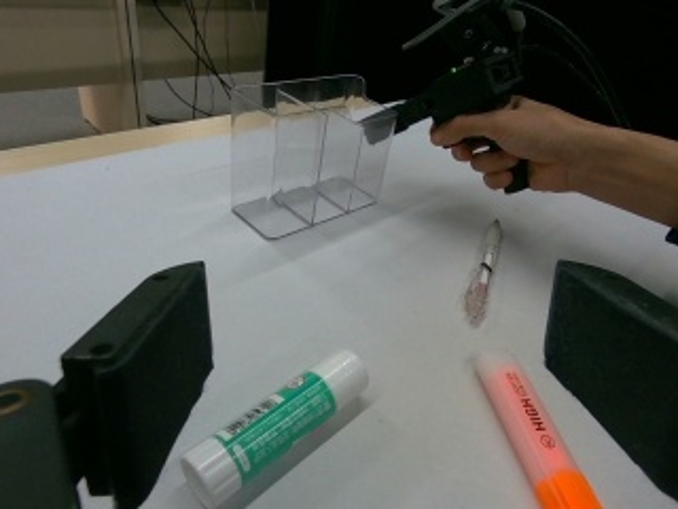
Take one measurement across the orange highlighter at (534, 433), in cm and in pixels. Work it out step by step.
Real size: about 2.3 cm
Edge pixels: (514, 446), (552, 424)
Size in pixels = sqrt((552 - 514)^2 + (446 - 424)^2) = 44 px
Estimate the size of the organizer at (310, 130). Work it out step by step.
Real size: about 11.8 cm
Edge pixels: (313, 79), (313, 223)
Size in pixels = 223 - 79 = 144 px
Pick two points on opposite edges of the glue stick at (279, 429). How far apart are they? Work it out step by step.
Real size: about 2.4 cm
Edge pixels: (259, 404), (292, 445)
Size in pixels = sqrt((292 - 259)^2 + (445 - 404)^2) = 53 px
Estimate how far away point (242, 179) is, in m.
0.34
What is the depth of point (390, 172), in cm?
49.6
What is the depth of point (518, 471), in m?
0.23
